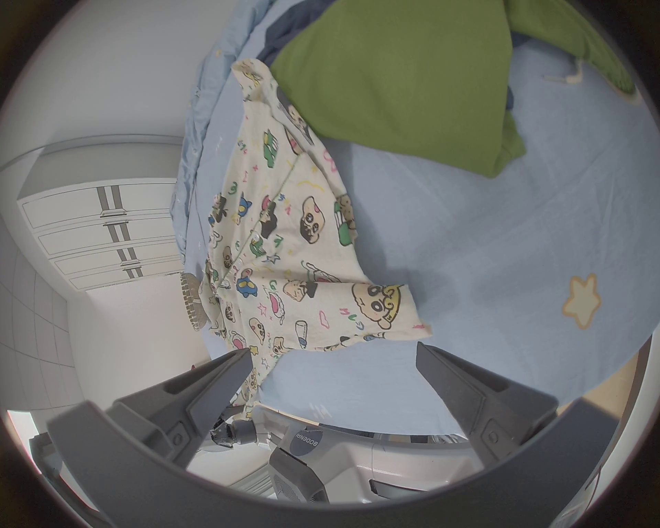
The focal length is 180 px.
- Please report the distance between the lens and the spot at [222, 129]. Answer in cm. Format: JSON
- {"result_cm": 35.2}
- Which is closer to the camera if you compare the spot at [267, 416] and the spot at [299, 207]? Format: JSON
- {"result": "spot at [299, 207]"}
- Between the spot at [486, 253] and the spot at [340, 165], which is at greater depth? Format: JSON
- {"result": "spot at [340, 165]"}
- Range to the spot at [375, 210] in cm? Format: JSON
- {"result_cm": 13.8}
